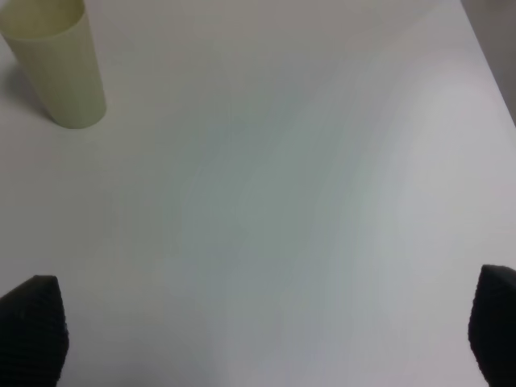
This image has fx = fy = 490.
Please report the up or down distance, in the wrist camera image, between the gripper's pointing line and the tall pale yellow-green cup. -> up 1.1 cm
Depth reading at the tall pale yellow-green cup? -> 40.1 cm
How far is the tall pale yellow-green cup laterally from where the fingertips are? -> left 15.4 cm
